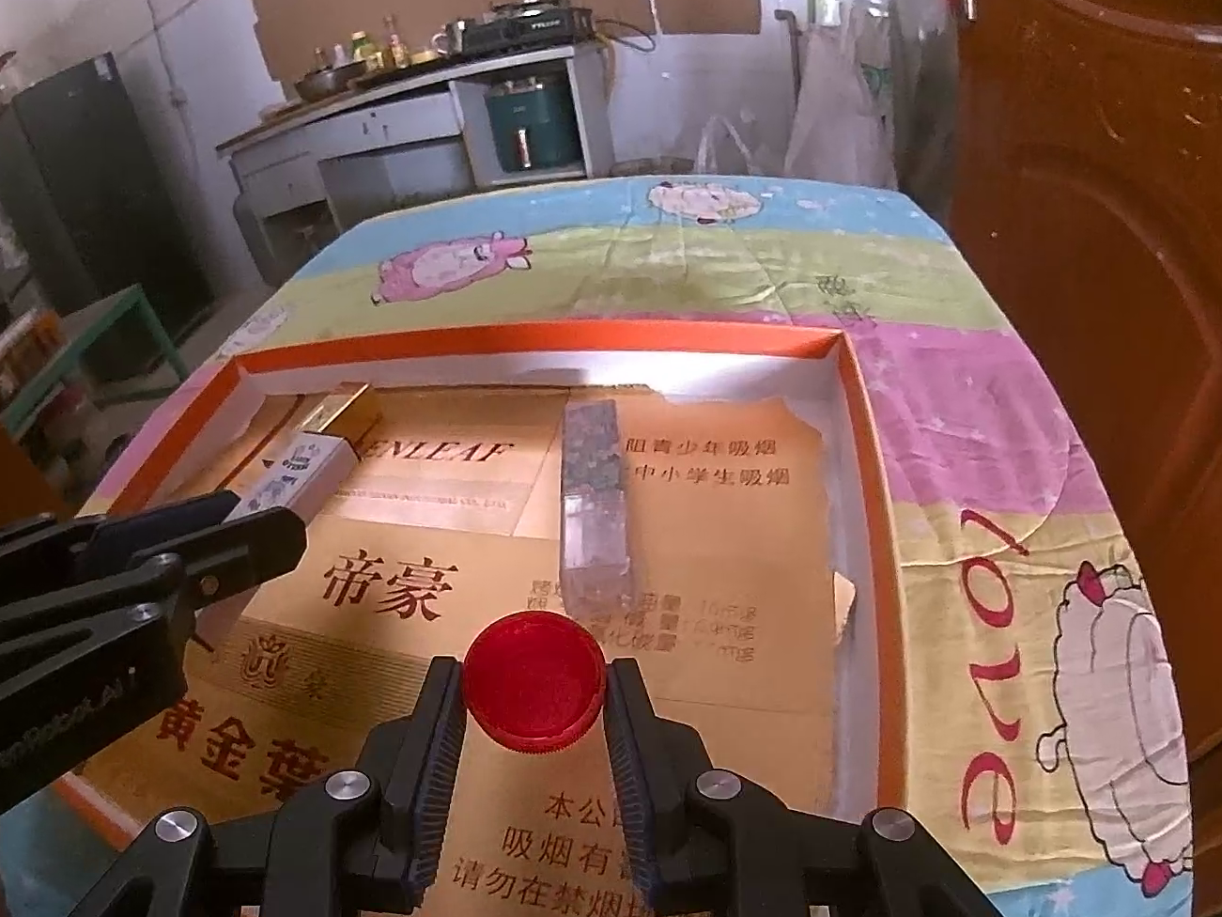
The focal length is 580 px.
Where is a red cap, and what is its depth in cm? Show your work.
Position in the image: (531, 676)
Edges: (533, 611), (533, 752)
Size in the image = 752 - 611 = 141 px
Real size ≈ 3.0 cm
Depth = focal length · real size / size in the image = 580 · 3.0 / 141 = 12.3 cm
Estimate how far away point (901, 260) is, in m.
0.29
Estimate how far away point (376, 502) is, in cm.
21.5
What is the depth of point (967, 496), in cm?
17.0
